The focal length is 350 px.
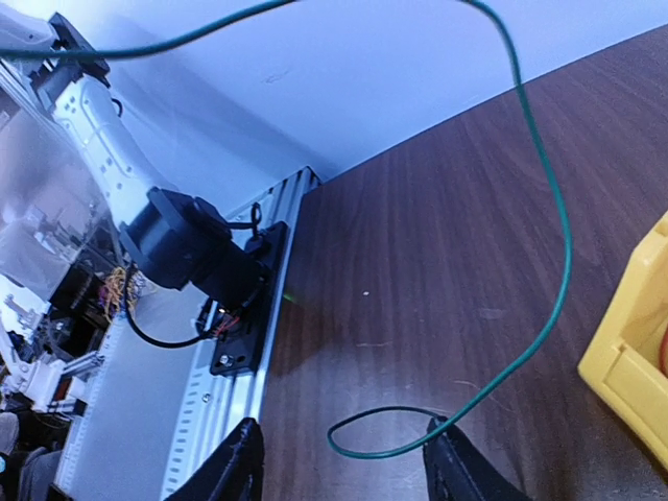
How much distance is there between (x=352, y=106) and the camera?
17.48 inches

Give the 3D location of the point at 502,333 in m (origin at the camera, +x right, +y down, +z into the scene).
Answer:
(0.100, 0.052, 0.196)

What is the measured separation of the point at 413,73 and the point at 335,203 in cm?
19.3

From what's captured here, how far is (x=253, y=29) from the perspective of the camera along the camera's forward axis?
14.58 inches

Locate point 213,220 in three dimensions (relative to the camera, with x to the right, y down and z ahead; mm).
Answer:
(-116, -25, 311)

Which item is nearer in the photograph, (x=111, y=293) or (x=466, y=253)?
(x=466, y=253)

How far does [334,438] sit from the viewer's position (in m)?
0.218

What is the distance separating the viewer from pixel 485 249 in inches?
9.57

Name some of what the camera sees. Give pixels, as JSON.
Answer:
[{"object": "green cable", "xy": [567, 251]}]

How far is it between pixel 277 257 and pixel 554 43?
17.37 inches

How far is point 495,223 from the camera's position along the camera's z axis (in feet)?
0.826

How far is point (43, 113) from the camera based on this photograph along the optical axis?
29.3cm

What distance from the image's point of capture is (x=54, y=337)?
2.217 m

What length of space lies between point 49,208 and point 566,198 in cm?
360.5

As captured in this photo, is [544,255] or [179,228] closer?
[544,255]

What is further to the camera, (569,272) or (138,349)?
(138,349)

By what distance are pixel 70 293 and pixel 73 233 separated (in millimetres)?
689

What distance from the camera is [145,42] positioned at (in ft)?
1.227
